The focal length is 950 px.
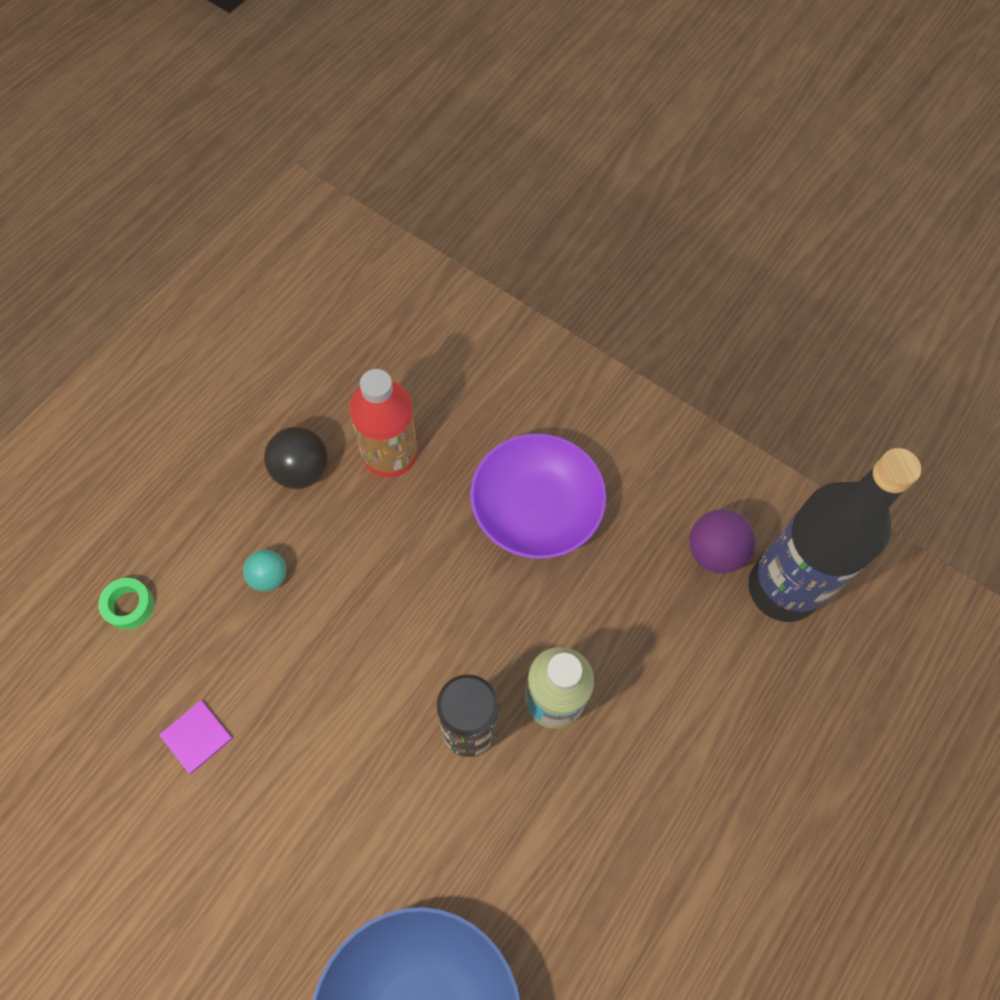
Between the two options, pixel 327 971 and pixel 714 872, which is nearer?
pixel 327 971

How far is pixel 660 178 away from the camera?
211.5 centimetres

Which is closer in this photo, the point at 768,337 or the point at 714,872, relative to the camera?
the point at 714,872

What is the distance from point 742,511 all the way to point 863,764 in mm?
282

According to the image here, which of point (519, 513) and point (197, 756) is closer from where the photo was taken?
point (197, 756)

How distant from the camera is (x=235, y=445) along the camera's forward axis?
1.05m

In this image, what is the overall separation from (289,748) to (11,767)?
265 mm

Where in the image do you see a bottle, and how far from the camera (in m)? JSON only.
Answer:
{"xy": [384, 425], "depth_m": 0.936}

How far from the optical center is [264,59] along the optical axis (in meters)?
2.23

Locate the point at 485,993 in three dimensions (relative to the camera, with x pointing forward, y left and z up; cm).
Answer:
(83.0, 1.3, -43.2)

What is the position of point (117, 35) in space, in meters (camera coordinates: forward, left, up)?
(2.252, 0.908, 1.103)

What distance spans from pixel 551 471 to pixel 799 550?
0.29 m

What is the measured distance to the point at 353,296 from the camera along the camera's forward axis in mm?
1130

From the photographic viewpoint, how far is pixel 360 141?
2.14m

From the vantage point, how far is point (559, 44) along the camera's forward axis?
2.27 metres

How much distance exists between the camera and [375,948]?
836 millimetres

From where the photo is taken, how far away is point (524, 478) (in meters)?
1.04

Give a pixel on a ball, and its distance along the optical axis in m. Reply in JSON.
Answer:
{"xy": [296, 458], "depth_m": 0.976}

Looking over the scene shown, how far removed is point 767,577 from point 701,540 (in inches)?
2.90
